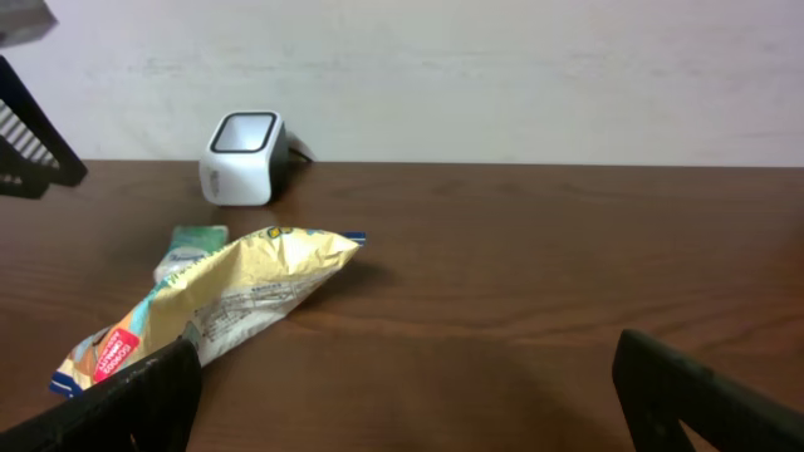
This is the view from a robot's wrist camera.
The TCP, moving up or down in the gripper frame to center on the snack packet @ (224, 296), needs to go 92 millimeters down.
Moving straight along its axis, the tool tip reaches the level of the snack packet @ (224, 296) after 164 millimeters.
